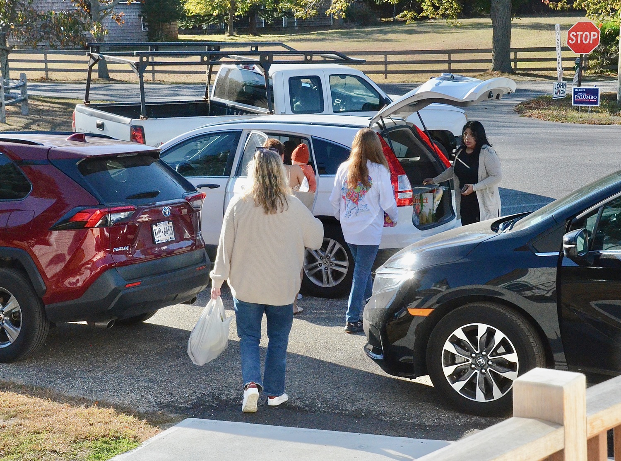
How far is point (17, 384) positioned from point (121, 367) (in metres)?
0.79

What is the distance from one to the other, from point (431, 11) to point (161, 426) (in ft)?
103

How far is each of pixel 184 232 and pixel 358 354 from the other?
1.76 meters

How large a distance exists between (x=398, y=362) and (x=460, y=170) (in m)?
3.28

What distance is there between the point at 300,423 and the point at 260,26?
66.8 m

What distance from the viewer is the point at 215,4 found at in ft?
195

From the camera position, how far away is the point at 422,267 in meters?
5.02

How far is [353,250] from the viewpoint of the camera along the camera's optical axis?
6645 mm

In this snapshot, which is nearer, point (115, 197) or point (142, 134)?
point (115, 197)

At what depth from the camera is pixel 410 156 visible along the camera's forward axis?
26.5 ft

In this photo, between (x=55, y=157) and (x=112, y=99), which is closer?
(x=55, y=157)

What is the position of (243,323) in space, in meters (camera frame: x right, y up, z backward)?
(-0.45, -0.62, -5.05)

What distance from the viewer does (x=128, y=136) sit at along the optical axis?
10.8 metres

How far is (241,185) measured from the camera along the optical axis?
25.9ft

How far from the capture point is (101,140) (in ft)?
22.1

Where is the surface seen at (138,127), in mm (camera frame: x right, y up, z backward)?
(-2436, 1459, -10719)

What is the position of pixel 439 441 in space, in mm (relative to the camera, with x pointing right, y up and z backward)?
(751, -1224, -4402)

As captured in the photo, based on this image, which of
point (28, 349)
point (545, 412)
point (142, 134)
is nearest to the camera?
point (545, 412)

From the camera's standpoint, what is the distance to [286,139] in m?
7.97

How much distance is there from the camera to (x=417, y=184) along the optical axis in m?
8.02

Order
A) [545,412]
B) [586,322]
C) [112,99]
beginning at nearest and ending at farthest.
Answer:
[545,412] → [586,322] → [112,99]

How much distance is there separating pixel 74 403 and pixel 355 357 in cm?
218

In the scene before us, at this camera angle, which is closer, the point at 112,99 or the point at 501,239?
the point at 501,239
